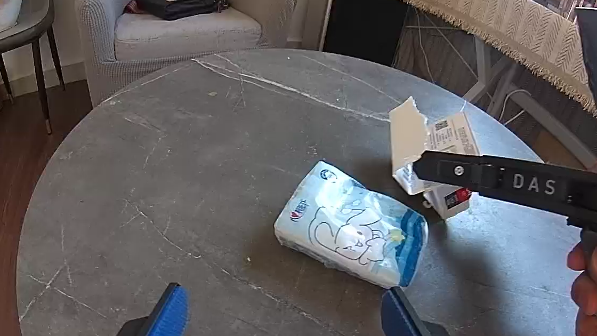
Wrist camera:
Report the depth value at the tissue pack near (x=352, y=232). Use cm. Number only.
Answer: 15.6
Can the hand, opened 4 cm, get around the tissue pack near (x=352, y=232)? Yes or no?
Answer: no
